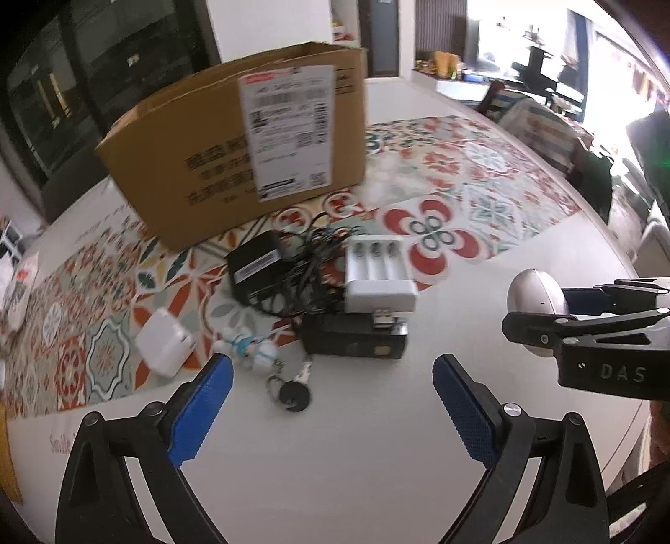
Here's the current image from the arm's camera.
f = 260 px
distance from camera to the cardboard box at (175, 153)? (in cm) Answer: 15.9 centimetres or so.
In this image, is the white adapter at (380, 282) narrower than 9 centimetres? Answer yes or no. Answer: Yes.
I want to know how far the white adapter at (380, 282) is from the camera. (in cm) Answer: It's about 16.7 centimetres away.
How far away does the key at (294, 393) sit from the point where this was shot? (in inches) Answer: I'd say 6.4 inches.
